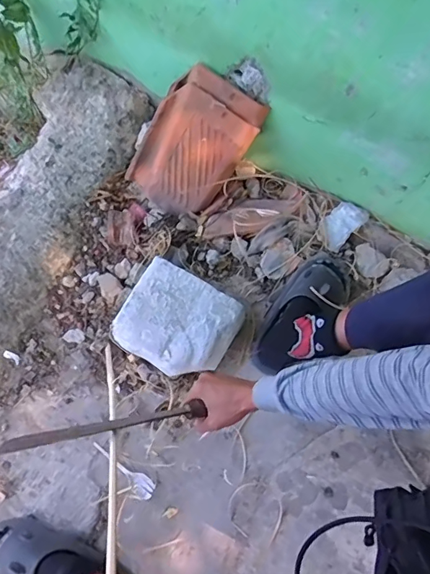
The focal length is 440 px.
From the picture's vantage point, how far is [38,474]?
2.892 feet

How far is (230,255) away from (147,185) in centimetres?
26.9

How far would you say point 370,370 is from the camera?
21.36 inches

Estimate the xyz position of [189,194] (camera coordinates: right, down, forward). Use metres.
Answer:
(-0.060, -0.221, 1.052)

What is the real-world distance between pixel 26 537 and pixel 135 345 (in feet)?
1.261

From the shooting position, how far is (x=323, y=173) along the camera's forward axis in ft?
3.314

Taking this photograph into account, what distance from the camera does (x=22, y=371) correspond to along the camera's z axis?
0.954m

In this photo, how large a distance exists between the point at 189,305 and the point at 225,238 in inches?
8.19

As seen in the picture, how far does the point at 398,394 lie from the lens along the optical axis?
522 millimetres

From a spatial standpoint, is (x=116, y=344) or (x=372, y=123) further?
(x=116, y=344)

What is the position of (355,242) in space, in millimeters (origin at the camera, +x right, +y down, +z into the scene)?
(326, -103, 1025)

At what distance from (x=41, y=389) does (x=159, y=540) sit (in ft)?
1.274

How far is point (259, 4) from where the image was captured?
2.492 ft

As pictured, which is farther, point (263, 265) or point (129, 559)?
point (263, 265)

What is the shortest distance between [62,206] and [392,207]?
75.9 cm

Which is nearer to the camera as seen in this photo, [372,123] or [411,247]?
[372,123]

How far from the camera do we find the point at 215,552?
83.4cm

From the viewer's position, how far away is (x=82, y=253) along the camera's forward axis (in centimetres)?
104.6

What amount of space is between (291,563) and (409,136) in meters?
0.816

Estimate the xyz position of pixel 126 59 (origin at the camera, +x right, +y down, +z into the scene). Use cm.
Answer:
(-21.0, -53.6, 104.1)

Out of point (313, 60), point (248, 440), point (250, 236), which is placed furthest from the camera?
point (250, 236)

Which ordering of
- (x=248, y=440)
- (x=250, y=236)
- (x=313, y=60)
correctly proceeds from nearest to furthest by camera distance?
(x=313, y=60)
(x=248, y=440)
(x=250, y=236)

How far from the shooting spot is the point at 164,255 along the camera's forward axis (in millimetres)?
992
